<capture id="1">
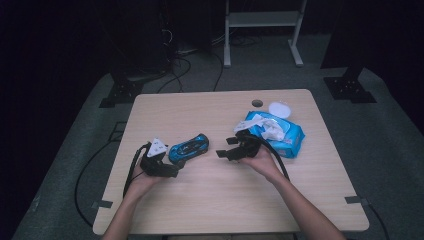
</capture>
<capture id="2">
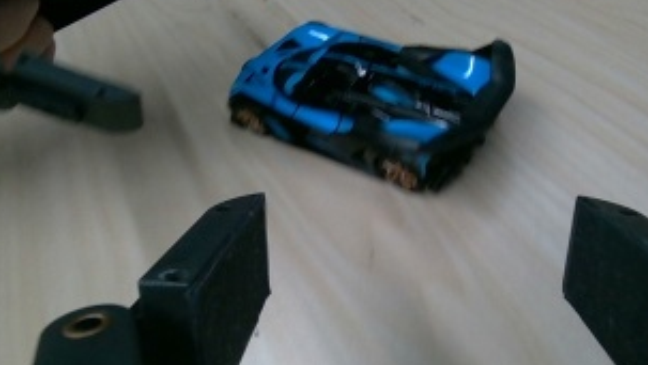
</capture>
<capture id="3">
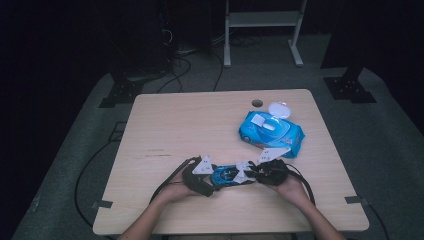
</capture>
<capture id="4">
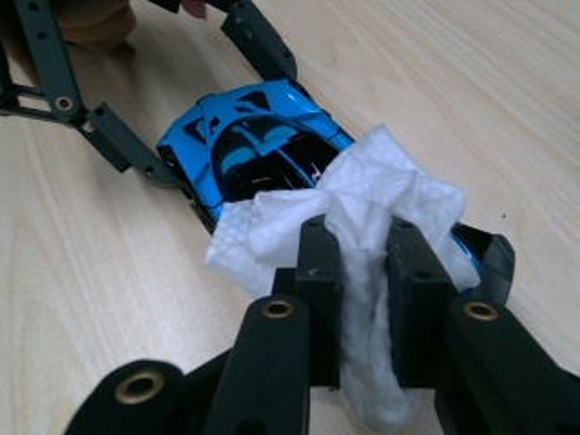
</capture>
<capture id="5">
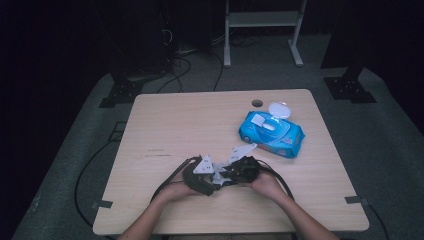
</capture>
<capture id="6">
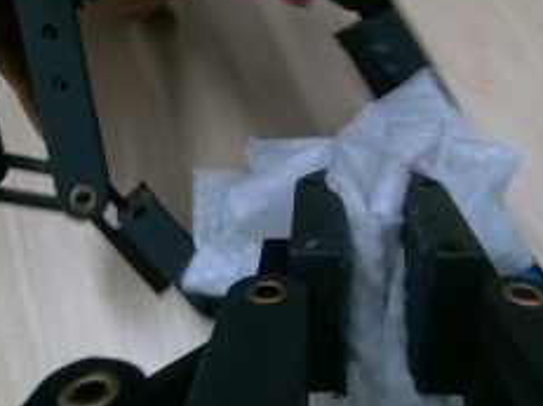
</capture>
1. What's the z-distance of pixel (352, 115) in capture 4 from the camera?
About 193 mm
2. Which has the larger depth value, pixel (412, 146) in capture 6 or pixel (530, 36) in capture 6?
Pixel (530, 36) in capture 6
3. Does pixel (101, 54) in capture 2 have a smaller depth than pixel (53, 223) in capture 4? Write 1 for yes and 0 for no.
0
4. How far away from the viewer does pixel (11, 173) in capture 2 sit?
About 297 mm
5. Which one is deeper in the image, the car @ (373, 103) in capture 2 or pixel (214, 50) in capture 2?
Pixel (214, 50) in capture 2
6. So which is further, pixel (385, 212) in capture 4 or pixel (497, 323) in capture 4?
Pixel (385, 212) in capture 4
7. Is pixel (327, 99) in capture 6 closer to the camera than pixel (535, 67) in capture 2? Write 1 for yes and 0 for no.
1
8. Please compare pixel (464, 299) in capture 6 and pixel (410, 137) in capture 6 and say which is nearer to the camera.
Pixel (464, 299) in capture 6
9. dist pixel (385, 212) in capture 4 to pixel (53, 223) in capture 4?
About 149 mm
